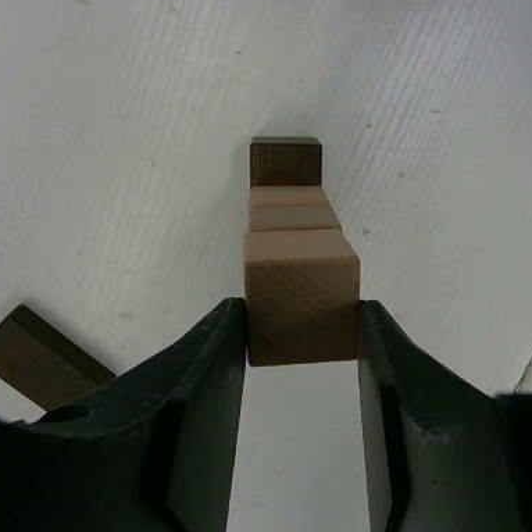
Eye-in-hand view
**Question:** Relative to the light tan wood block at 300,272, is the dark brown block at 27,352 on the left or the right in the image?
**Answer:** left

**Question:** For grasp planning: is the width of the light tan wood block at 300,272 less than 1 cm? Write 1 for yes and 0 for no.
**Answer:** 0

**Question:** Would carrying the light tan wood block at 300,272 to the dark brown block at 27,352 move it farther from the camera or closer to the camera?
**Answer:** farther

